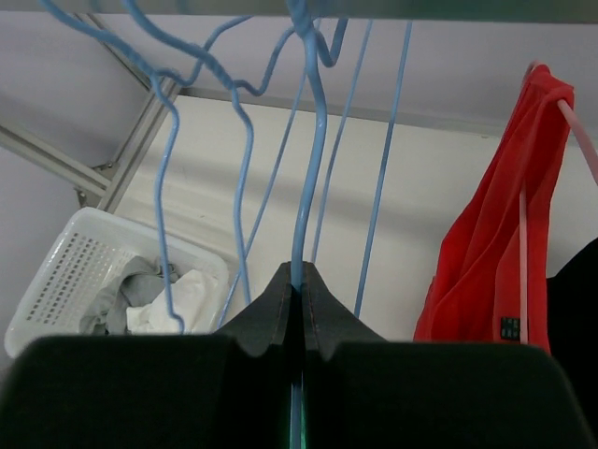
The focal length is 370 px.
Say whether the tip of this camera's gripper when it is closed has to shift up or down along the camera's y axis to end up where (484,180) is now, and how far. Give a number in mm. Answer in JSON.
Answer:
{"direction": "up", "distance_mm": 60}

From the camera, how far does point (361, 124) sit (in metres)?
0.660

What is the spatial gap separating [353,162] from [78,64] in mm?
585

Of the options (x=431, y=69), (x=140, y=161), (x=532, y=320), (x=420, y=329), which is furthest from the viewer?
(x=140, y=161)

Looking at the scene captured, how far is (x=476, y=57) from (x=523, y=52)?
0.055m

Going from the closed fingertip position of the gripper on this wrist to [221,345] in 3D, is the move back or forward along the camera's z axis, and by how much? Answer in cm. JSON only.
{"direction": "back", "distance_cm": 11.3}

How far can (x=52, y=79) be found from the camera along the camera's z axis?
0.687m

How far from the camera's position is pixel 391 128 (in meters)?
0.628

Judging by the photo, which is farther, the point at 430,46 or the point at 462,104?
the point at 462,104

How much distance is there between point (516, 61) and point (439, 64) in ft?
0.320

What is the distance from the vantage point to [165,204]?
72.8 centimetres

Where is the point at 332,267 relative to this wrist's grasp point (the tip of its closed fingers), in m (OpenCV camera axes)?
(0.052, 0.042, 0.430)

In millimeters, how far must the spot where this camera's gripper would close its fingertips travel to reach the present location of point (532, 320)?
164

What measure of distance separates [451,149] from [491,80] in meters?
0.114

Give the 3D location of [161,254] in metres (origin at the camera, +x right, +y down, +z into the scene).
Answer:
(-0.232, 0.043, 0.607)

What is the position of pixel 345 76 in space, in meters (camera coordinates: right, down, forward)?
(0.077, -0.259, 0.616)

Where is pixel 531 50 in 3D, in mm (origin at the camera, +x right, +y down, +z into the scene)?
(291, -225, 453)

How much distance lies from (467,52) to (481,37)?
0.095 feet

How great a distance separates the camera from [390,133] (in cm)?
62.6

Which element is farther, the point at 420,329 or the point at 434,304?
the point at 420,329

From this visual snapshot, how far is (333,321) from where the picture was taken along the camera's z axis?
0.087 metres

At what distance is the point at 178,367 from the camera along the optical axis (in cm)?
3.3

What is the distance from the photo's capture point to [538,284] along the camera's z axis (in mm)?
228

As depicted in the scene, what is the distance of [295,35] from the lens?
0.567 metres

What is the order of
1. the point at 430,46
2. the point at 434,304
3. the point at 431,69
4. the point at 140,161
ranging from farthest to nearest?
the point at 140,161 → the point at 431,69 → the point at 430,46 → the point at 434,304

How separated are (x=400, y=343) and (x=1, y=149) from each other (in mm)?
821

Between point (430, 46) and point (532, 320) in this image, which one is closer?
point (532, 320)
